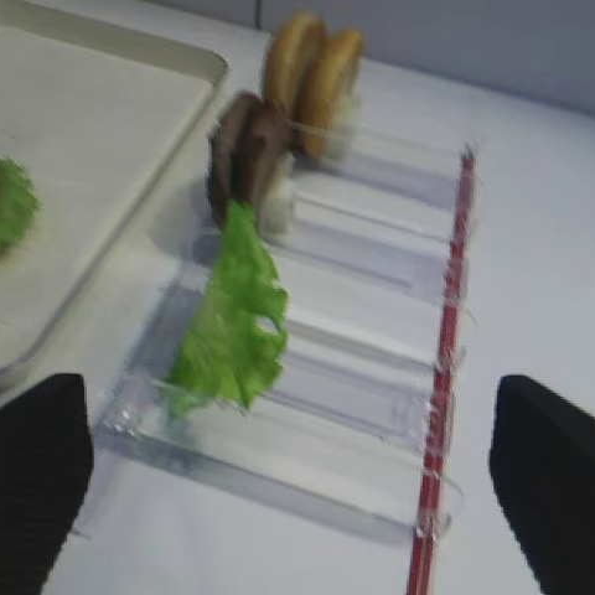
Prompt: Depth of the red strip from the viewer?
A: 0.302 meters
B: 1.535 meters
C: 0.519 meters
D: 0.893 meters
Response: A

Prompt: What planar nudge makes the fingers point straight at the red strip?
A: 0.063 meters to the right / 0.172 meters up
B: 0.063 meters to the left / 0.172 meters up
C: 0.063 meters to the left / 0.172 meters down
D: 0.063 meters to the right / 0.172 meters down
Response: D

